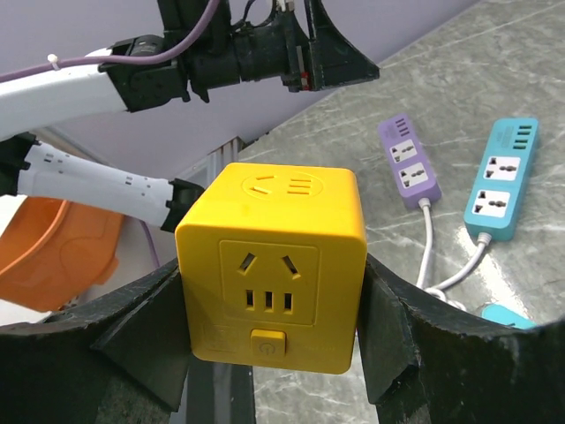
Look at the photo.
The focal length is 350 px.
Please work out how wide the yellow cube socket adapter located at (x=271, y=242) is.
Roughly 5.7 cm

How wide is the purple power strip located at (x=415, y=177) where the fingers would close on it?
Roughly 5.0 cm

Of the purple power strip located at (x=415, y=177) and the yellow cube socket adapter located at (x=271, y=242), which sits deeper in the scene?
The purple power strip

